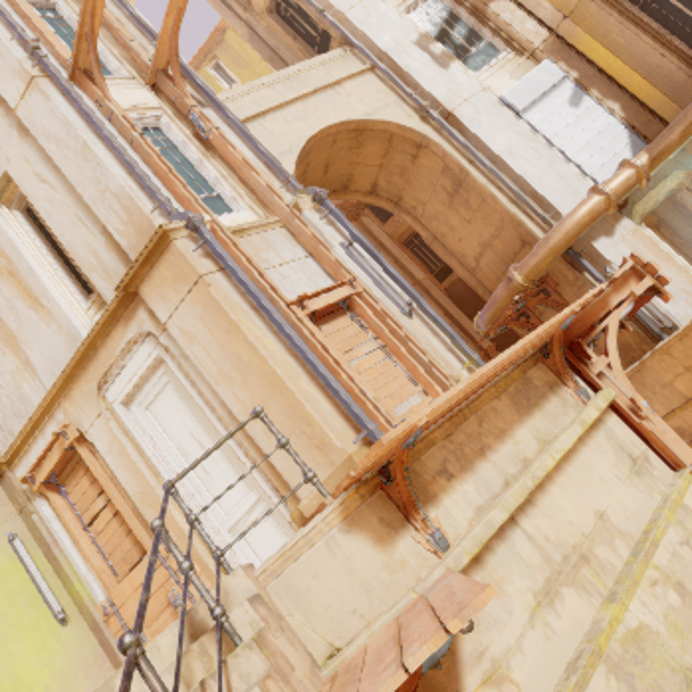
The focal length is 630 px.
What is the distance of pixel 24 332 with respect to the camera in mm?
10926

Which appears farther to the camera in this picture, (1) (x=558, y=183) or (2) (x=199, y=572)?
(1) (x=558, y=183)

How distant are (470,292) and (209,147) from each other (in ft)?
57.5

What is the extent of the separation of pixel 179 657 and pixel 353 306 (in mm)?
7426

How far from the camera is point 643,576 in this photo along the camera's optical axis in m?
6.12

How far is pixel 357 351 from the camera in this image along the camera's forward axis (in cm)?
969

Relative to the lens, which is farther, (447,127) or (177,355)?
(447,127)

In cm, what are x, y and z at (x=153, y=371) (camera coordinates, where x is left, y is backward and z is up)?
(295, -969, -38)

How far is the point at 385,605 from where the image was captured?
16.6 feet

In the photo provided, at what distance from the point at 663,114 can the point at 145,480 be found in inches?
518

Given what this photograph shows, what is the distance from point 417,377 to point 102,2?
7.84 meters

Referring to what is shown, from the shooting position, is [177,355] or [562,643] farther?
[177,355]

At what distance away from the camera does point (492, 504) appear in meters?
5.94

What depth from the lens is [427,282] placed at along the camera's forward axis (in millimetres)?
26328

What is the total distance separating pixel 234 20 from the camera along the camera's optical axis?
746 inches

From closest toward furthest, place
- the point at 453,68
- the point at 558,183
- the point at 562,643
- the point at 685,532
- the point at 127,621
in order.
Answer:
1. the point at 562,643
2. the point at 685,532
3. the point at 127,621
4. the point at 558,183
5. the point at 453,68

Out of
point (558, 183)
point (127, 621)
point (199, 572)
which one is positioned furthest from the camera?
point (558, 183)

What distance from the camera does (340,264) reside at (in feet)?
34.6

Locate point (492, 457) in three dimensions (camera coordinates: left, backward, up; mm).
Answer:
(-1452, -6347, -1089)

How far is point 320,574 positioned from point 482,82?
516 inches

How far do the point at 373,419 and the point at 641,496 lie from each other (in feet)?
11.1

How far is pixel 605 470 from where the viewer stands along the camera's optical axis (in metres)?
7.04

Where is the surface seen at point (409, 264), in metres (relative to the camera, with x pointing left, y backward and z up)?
(-2.65, -26.56, 3.46)
